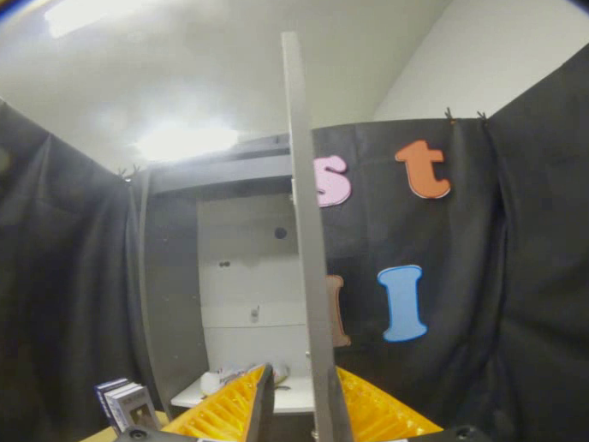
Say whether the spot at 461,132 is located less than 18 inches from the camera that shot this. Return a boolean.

false

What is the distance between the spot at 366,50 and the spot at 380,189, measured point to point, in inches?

I'd say 60.2 inches.

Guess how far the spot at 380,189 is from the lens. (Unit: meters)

Approximately 1.023 meters.

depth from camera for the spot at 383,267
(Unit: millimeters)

946 millimeters or so.

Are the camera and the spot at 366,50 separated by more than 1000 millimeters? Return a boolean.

true

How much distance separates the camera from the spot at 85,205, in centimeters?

I'd say 89.1 centimeters.

